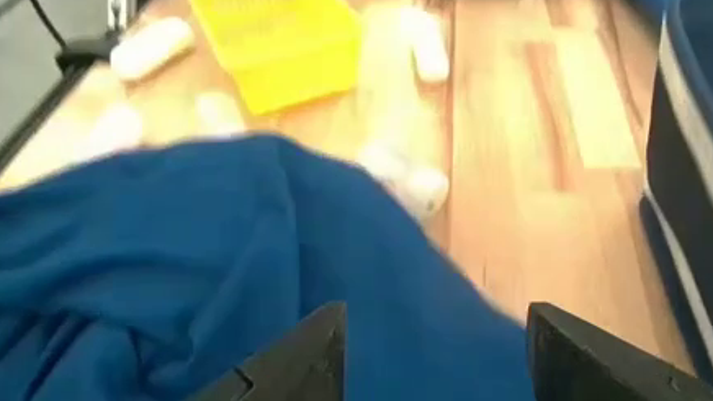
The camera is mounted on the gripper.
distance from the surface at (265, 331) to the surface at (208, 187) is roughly 8 cm
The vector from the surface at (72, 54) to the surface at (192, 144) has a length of 33 cm.
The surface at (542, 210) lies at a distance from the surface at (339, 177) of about 16 cm.
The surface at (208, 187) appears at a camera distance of 25 cm.
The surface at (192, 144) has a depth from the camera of 28 cm.
